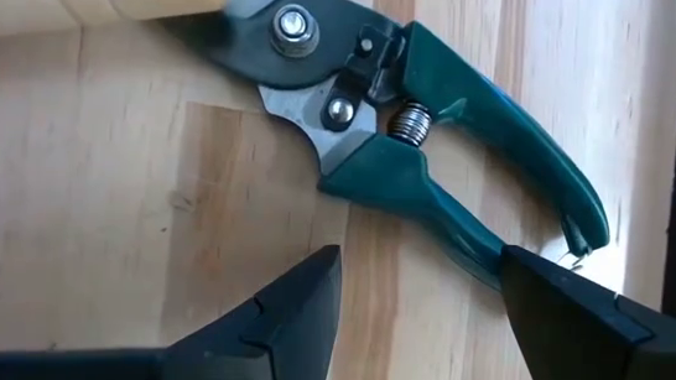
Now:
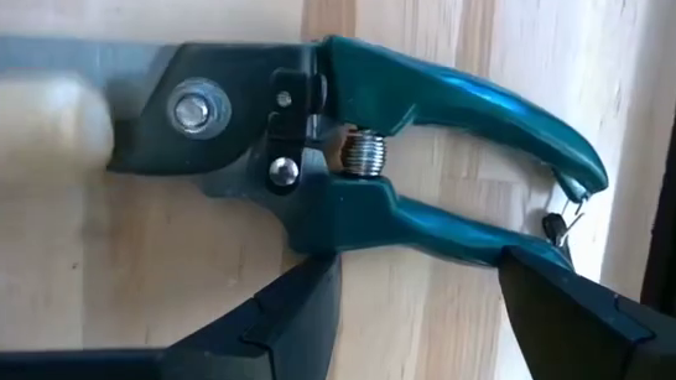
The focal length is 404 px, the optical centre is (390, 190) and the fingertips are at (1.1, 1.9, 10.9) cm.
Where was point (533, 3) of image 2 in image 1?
[555, 28]
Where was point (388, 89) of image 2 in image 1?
[445, 76]
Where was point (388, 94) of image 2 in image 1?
[444, 80]
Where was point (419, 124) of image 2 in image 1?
[462, 125]
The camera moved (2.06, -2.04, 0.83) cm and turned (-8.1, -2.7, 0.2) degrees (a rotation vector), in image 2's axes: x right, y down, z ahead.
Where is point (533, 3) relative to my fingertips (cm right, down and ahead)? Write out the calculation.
Same point in image 1: (555, 28)
Lens distortion: small
With the camera's turn undone = (555, 28) rotated by (8.1, 2.7, -0.2) degrees = (590, -48)
Shift in x = 590 − 533 = 57 px
Pixels from centre = 590 − 390 = 200 px
Depth = (focal length × move right − pixels from centre × move ahead) ÷ shift = (404 × 2.06 − 200 × 0.83) ÷ 57 = (832.24 − 166) ÷ 57 = 666.24 ÷ 57 = 11.7 cm
Right of the camera = (x − centre x) × depth ÷ focal length = (533 − 390) × 11.7 ÷ 404 = 4.1 cm
Down from the camera = (y − centre y) × depth ÷ focal length = (3 − 190) × 11.7 ÷ 404 = -5.4 cm
Offset = (right, down, depth) − fingertips = (4.1, -5.4, 11.7) − (1.1, 1.9, 10.9) = (3.0, -7.3, 0.8) cm
Is that point where the fingertips would close? no
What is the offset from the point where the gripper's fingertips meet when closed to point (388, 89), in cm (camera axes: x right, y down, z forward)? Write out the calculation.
Same point in image 1: (445, 76)
Lens distortion: small
With the camera's turn undone = (445, 76) rotated by (8.1, 2.7, -0.2) degrees = (467, 10)
Shift in x = 467 − 388 = 79 px
Pixels from centre = 467 − 390 = 77 px
Depth = (focal length × move right − pixels from centre × move ahead) ÷ shift = (404 × 2.06 − 77 × 0.83) ÷ 79 = (832.24 − 63.91) ÷ 79 = 768.33 ÷ 79 = 9.7 cm
Right of the camera = (x − centre x) × depth ÷ focal length = (388 − 390) × 9.7 ÷ 404 = 0.0 cm
Down from the camera = (y − centre y) × depth ÷ focal length = (89 − 190) × 9.7 ÷ 404 = -2.4 cm
Offset = (right, down, depth) − fingertips = (0.0, -2.4, 9.7) − (1.1, 1.9, 10.9) = (-1.1, -4.3, -1.2) cm
Is that point where the fingertips would close? no
